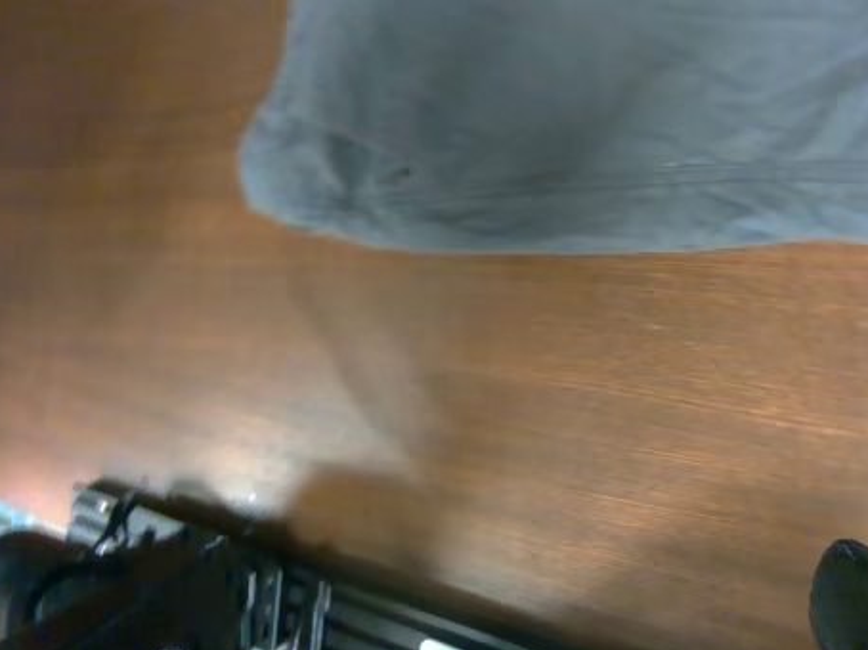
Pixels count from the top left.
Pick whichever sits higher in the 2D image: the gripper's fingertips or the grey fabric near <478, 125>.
the grey fabric near <478, 125>
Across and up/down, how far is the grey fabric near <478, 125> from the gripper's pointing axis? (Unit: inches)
left by 1.3 in and up by 1.3 in
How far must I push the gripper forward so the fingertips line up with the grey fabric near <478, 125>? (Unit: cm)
roughly 34.9 cm
